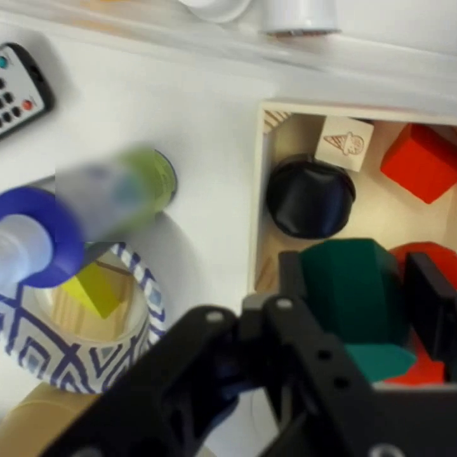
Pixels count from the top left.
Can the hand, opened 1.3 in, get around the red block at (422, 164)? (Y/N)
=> N.
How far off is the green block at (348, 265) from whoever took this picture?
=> ~0.158 m.
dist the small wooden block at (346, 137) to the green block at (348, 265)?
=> ~0.150 m.
